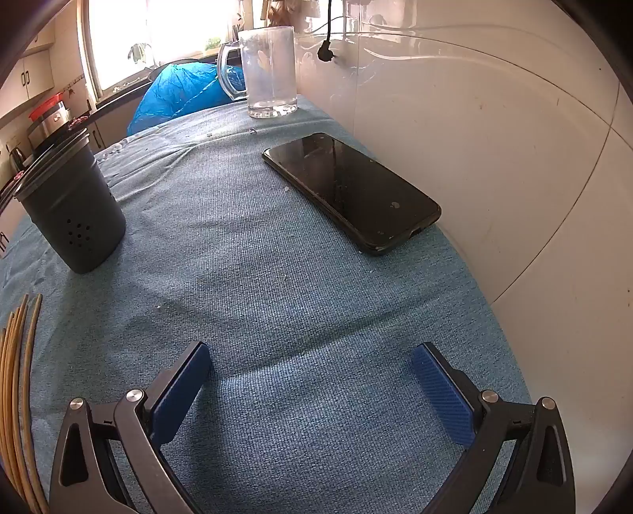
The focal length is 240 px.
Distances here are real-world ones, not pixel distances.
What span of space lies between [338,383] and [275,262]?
7.9cm

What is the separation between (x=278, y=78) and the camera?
0.852 ft

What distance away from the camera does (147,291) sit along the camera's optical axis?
0.435ft

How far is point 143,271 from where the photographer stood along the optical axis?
5.59 inches

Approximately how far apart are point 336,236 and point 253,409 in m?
0.114

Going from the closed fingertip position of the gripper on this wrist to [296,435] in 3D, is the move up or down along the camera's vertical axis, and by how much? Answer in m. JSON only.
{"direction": "down", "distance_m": 0.034}

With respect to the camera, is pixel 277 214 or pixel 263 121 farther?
pixel 263 121

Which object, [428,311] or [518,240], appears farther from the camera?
[518,240]

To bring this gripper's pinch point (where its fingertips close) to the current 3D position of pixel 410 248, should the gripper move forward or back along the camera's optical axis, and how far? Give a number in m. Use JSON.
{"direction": "forward", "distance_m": 0.023}

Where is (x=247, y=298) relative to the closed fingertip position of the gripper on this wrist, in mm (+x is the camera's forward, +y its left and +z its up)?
(2, 37, 23)

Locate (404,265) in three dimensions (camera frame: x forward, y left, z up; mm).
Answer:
(144, -58, 5)

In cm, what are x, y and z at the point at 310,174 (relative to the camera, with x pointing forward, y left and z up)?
(19.0, 0.1, 8.3)

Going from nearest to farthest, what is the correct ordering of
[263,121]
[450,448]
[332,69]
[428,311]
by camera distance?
[450,448]
[428,311]
[263,121]
[332,69]

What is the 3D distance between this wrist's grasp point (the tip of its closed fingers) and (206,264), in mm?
82

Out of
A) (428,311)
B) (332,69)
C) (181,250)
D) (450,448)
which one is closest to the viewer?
(450,448)

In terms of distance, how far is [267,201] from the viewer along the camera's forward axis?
18.2 cm

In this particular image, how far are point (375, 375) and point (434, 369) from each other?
0.097 ft

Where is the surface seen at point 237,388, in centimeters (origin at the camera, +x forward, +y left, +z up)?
(10.2, 3.5, -5.4)

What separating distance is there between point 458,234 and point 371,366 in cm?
25.9

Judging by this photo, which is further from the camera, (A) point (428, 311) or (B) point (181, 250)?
(B) point (181, 250)

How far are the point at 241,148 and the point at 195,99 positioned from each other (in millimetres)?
325

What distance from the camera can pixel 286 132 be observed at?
10.43 inches

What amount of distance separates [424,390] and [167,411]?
0.351ft

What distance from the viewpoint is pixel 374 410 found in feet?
0.313

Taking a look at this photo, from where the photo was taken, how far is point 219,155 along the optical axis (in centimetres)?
23.4

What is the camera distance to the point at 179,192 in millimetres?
196

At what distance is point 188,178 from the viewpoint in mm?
210
